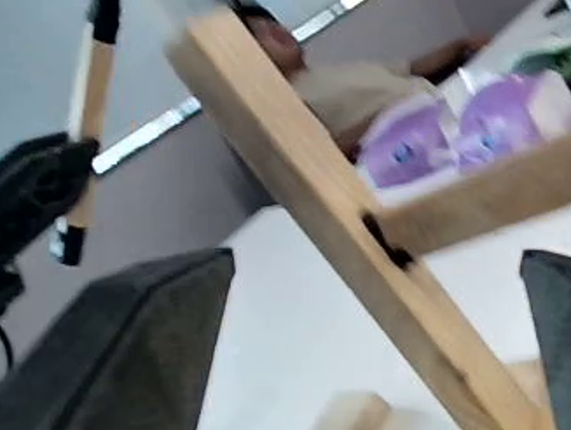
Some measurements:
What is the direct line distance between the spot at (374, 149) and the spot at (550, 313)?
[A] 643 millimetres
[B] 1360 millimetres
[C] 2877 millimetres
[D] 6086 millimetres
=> [A] 643 millimetres
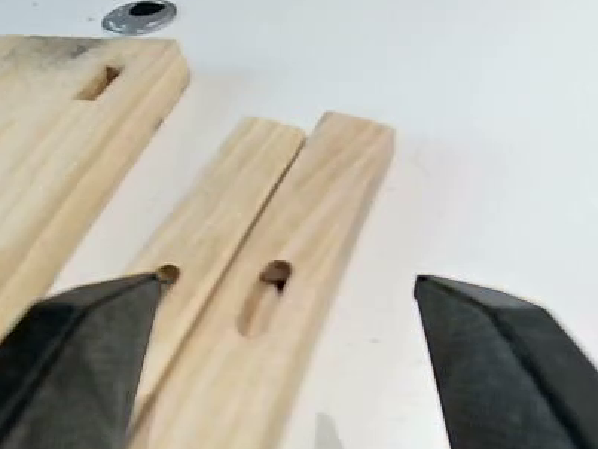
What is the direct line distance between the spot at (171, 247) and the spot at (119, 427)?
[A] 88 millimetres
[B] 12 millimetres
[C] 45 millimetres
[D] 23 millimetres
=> [A] 88 millimetres
